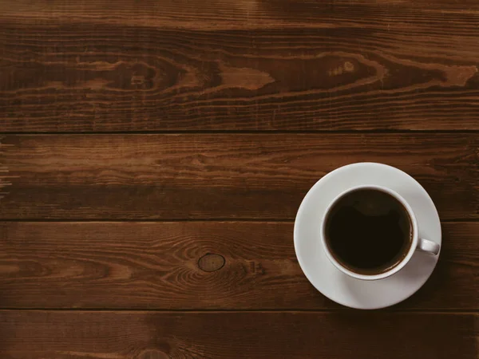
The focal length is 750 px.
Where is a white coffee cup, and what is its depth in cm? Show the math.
Location: (413, 246)
Opposite edges: (322, 225), (440, 247)
Size in the image = sqrt((440 - 322)^2 + (247 - 225)^2) = 120 px
Real size ≈ 11.8 cm
Distance from the camera = focal length * real size / size in the image = 750 * 11.8 / 120 = 73.8 cm
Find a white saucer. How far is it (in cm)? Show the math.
Location: (342, 281)
Opposite edges: (363, 163), (363, 308)
Size in the image = 308 - 163 = 145 px
Real size ≈ 14.9 cm
Distance from the camera = focal length * real size / size in the image = 750 * 14.9 / 145 = 77.1 cm
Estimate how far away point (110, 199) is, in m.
0.819
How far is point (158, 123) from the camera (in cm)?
82.2
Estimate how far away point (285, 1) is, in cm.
82.3
